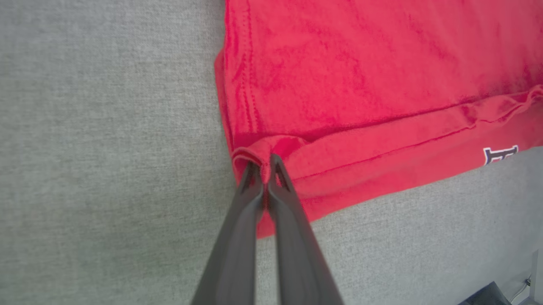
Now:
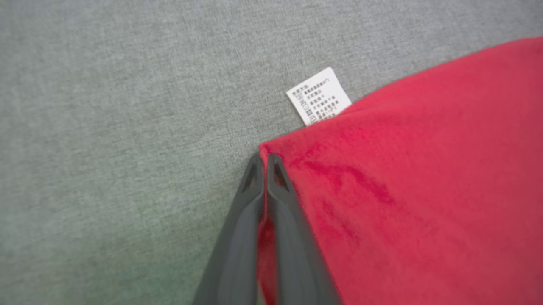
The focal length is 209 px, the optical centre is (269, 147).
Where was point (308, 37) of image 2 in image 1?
out of view
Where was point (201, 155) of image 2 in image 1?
[181, 24]
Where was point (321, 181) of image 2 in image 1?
[270, 72]
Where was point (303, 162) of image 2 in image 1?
[260, 55]
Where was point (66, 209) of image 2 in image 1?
[53, 34]
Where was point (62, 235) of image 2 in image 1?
[44, 55]
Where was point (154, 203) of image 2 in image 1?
[133, 50]
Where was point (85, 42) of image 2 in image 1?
out of view
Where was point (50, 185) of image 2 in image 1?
[43, 12]
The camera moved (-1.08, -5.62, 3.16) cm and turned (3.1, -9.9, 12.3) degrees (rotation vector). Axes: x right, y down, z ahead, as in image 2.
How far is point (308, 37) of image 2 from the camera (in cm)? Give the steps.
Match in image 1: out of view, so can't triangulate
Estimated depth: about 10.3 cm
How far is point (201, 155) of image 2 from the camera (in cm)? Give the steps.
Match in image 1: (181, 24)
Lens distortion: small
With the camera's turn undone = (181, 24) rotated by (-3.1, 9.9, -12.3) degrees = (202, 62)
Shift in y = 62 - 155 = -93 px
Pixels from centre = 62 - 147 = -85 px
Depth = (focal length * move down - pixels from centre * move ahead) / shift = (209 * (-5.62) - (-85) * 3.16) / (-93) = (-1174.58 - (-268.6)) / (-93) = -905.98 / (-93) = 9.7 cm
